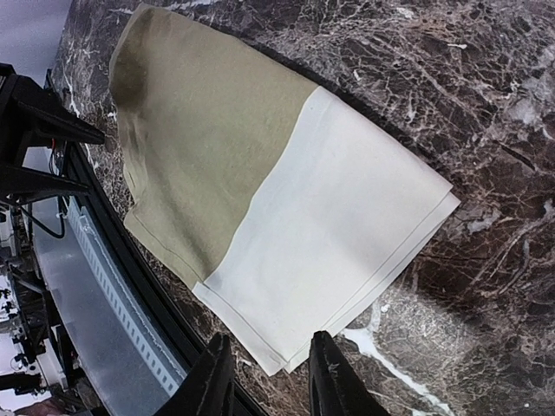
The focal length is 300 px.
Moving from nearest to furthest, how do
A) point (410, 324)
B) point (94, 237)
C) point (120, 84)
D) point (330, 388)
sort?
1. point (330, 388)
2. point (410, 324)
3. point (120, 84)
4. point (94, 237)

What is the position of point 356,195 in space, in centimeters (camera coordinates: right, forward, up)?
(3.9, 13.0, 0.6)

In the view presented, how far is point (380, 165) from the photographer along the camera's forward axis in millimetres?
120

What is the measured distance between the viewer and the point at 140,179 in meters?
0.24

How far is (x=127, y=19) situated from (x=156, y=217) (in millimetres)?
224

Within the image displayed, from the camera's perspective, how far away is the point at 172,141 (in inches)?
8.13

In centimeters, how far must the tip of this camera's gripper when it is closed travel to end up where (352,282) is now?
6.1

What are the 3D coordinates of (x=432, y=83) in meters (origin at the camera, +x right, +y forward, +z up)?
(0.070, 0.107, 0.054)

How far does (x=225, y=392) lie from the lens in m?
0.07

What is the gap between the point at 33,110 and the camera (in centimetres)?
15.2

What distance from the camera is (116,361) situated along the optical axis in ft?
1.17

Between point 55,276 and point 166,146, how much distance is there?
1.824 feet

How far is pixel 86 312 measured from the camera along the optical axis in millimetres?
409

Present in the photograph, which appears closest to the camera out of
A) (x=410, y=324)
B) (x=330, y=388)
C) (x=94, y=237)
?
(x=330, y=388)

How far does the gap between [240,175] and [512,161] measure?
0.14 meters

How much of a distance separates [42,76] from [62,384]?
34.96 inches

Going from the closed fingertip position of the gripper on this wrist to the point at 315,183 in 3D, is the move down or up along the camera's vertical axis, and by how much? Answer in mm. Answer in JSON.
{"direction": "up", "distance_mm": 64}

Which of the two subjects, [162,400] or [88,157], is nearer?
[162,400]

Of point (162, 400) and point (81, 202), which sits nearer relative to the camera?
point (162, 400)

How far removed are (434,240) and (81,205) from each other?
407 millimetres

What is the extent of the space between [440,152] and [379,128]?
0.03 metres

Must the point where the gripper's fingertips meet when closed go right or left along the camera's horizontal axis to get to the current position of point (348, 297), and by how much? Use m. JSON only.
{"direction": "right", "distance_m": 0.039}

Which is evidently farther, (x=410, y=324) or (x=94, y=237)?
(x=94, y=237)

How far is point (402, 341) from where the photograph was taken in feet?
0.41

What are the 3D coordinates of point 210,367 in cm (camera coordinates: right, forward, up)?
(-1.6, 6.9, -4.2)

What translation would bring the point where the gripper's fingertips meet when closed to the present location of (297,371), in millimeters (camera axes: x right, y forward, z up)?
(17, 74, -51)

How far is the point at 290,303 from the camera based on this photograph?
160mm
